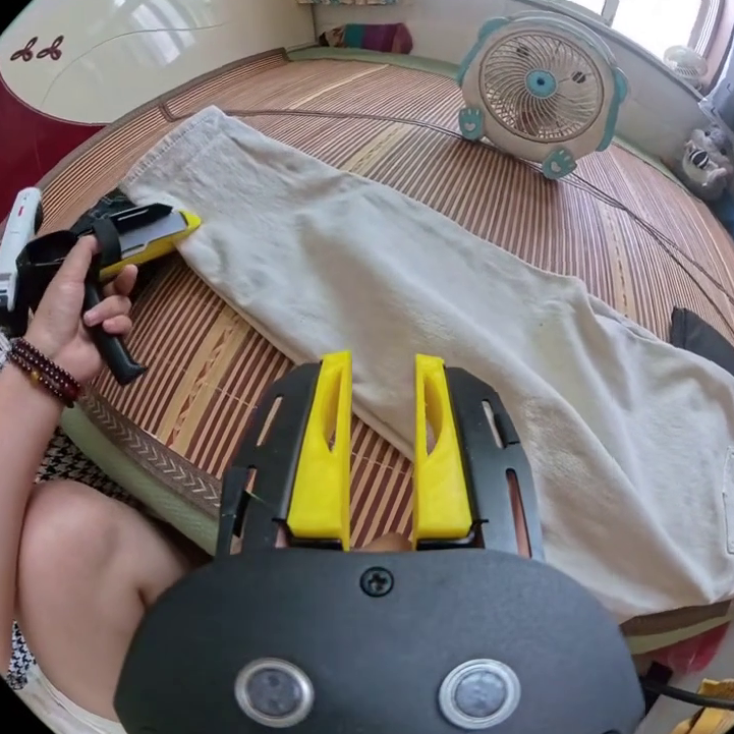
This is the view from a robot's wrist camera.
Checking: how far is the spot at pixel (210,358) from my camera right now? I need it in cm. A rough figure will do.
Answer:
26cm.
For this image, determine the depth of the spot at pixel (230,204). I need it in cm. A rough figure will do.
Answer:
28cm.
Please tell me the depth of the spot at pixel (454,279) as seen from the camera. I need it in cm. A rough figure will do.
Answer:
27cm.
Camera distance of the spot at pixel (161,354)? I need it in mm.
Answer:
260mm.
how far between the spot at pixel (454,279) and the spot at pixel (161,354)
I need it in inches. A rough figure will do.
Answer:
12in.
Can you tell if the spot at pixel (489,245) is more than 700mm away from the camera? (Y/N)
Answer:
N.
